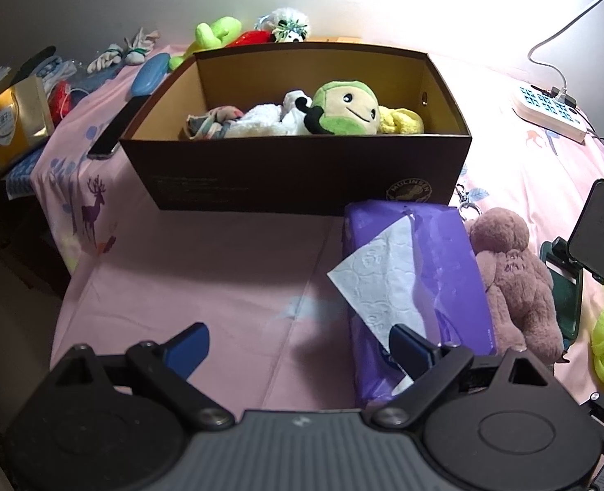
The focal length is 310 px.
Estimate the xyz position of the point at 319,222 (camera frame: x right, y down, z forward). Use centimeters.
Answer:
(1.8, -2.3, 30.5)

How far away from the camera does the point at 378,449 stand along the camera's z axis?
0.162 feet

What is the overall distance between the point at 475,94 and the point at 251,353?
557 mm

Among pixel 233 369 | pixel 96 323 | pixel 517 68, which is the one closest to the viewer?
pixel 233 369

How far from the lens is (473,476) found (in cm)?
3.7

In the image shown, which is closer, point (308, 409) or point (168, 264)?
point (308, 409)

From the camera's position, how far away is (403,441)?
51mm

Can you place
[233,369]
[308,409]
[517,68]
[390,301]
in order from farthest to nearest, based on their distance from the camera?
1. [517,68]
2. [233,369]
3. [308,409]
4. [390,301]

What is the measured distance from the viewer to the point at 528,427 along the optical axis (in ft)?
0.145

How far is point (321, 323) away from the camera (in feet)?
0.815

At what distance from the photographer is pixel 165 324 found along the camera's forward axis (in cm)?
25.5

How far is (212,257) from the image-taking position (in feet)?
0.960

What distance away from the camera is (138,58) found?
24.62 inches

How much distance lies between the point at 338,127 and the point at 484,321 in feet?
0.687

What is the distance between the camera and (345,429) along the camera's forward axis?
0.183 feet

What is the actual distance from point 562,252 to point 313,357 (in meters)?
0.294

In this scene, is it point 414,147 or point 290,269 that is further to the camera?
point 290,269

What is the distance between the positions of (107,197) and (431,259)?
0.455 meters

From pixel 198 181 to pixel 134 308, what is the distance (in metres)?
0.140

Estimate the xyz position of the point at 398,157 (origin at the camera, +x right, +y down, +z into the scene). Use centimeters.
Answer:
(7.6, -6.9, 22.7)

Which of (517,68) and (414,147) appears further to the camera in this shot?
(517,68)

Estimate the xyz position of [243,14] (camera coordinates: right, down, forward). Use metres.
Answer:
(-0.141, -0.555, 0.575)

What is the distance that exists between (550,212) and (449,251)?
0.746ft
